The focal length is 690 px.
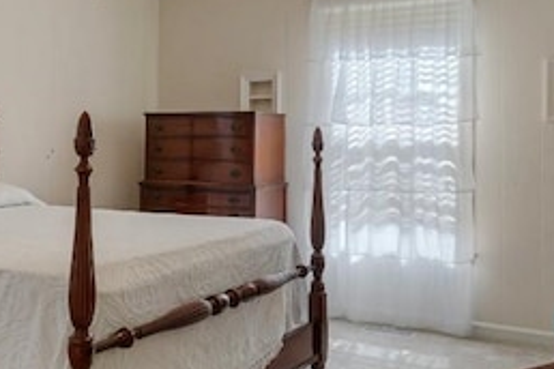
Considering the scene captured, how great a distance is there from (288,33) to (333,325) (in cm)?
213

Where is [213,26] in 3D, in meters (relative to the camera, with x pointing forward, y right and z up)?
(5.38, -0.51, 1.27)

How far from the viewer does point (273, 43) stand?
5.14 meters

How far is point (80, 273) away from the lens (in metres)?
1.85

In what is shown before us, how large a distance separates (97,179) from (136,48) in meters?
1.13

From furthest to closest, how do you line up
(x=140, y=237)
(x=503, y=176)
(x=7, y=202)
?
(x=503, y=176), (x=7, y=202), (x=140, y=237)

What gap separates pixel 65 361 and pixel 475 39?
3.42 metres

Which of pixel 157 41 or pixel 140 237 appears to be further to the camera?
pixel 157 41

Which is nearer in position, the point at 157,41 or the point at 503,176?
the point at 503,176

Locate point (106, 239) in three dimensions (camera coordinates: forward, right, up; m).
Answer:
(2.69, -0.67, -0.21)

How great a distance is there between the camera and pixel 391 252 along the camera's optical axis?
4733 millimetres

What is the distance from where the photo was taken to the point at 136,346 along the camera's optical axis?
6.90 ft

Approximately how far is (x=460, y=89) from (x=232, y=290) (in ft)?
8.10

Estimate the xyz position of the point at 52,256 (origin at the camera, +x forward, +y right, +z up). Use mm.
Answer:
(2251, -734, -230)

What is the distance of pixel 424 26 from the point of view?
451 cm

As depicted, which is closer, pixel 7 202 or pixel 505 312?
pixel 7 202

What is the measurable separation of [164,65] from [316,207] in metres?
2.90

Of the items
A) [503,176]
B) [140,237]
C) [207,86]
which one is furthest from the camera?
[207,86]

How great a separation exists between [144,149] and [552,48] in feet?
10.1

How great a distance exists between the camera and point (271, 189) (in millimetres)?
4881

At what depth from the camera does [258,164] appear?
4.72 metres

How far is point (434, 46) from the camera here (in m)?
4.48

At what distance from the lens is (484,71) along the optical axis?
14.5ft
